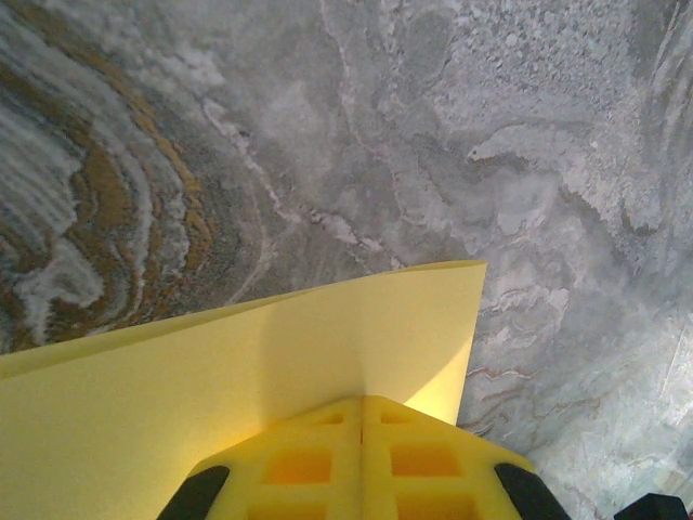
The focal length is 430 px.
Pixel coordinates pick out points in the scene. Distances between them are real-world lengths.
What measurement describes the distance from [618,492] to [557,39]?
281 millimetres

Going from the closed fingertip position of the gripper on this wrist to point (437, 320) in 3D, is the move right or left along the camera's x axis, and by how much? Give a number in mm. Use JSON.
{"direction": "right", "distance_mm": 19}

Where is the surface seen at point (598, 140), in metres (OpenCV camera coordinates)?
(0.069, -0.034, 0.117)

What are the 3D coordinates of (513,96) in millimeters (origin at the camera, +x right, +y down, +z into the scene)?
(35, -35, 91)

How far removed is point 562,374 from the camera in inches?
6.05

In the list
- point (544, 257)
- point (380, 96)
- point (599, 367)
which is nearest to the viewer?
point (380, 96)

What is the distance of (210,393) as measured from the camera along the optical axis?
69 mm

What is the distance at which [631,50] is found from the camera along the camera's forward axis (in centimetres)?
11.3

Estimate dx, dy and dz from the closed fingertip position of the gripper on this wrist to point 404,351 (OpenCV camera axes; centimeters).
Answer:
(1.0, -1.5, 0.2)

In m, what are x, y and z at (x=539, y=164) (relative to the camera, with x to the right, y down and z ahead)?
(0.046, -0.024, 0.105)

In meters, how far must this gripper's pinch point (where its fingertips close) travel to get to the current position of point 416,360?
0.019

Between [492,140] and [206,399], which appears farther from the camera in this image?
[492,140]

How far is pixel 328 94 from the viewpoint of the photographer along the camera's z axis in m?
0.066

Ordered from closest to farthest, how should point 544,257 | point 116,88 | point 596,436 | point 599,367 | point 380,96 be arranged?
point 116,88 < point 380,96 < point 544,257 < point 599,367 < point 596,436

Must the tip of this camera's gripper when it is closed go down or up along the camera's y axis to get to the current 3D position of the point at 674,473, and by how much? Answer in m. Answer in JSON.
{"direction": "down", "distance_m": 0.144}

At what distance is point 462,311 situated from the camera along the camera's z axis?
0.339ft

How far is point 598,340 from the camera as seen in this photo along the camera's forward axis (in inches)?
6.43

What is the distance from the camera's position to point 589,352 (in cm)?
16.2

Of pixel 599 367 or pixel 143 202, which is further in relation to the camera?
pixel 599 367

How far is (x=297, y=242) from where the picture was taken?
7.1 centimetres

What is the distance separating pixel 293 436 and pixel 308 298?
0.024 metres

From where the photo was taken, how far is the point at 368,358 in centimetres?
8.8

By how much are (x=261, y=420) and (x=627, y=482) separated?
11.42 inches

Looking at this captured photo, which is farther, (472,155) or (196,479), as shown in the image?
(472,155)

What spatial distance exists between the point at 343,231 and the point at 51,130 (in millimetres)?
44

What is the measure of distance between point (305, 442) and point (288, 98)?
55mm

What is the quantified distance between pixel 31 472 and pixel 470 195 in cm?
8.9
